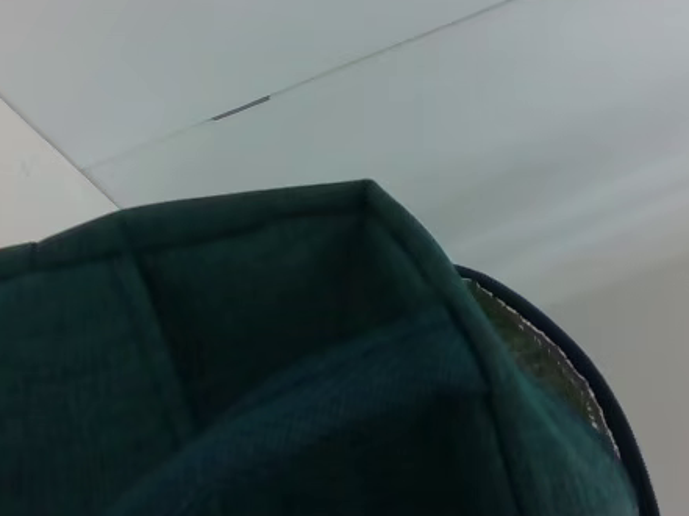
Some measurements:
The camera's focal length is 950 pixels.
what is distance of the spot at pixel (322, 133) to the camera The estimated depth of the spot at pixel (322, 133) from the camera is 74.1 centimeters.
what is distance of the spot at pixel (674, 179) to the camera The estimated depth of the spot at pixel (674, 179) from the camera is 122.3 centimeters.
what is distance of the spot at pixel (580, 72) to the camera The estimated depth of the spot at pixel (580, 72) from the camera is 80.9 centimeters.
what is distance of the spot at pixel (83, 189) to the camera The estimated depth of the spot at pixel (83, 189) from the camera is 66.4 centimeters.
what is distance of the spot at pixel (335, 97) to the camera The estimated depth of the spot at pixel (335, 97) from the camera is 69.2 centimeters.
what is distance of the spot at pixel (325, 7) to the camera The estimated depth of the spot at pixel (325, 7) from the camera is 57.8 centimeters.
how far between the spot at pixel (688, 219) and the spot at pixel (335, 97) The spot at pixel (335, 97) lies at a distance from the spot at pixel (688, 219) of about 93.4 centimeters.
